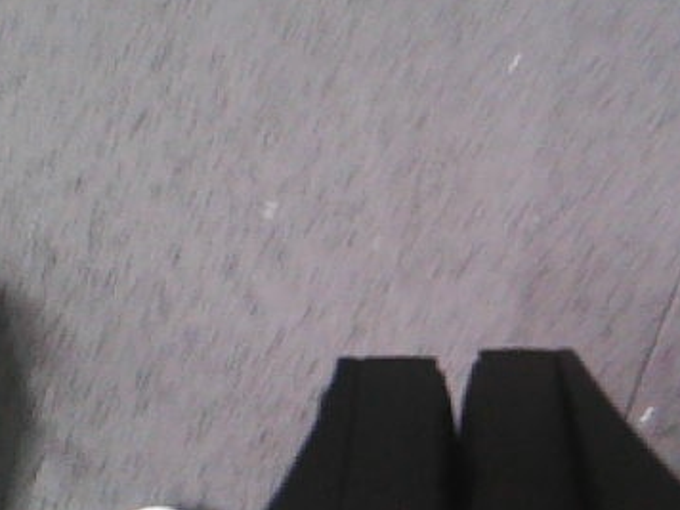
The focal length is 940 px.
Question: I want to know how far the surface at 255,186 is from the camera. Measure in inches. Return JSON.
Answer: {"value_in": 14.8}

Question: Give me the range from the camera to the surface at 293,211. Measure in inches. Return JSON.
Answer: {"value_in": 14.6}

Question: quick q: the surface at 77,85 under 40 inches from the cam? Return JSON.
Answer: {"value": true}

